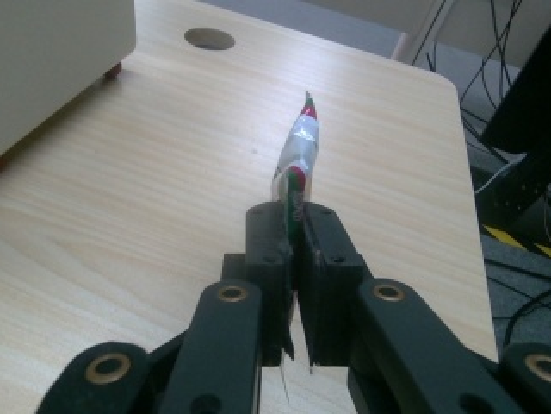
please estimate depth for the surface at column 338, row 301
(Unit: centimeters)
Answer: 8 centimeters
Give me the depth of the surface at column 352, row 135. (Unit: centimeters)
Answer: 29 centimeters
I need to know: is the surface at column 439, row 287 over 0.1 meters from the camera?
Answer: yep
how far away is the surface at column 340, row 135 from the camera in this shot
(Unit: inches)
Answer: 11 inches
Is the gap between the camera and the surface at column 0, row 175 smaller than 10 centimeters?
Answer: nope
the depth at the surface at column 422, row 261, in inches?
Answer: 9 inches
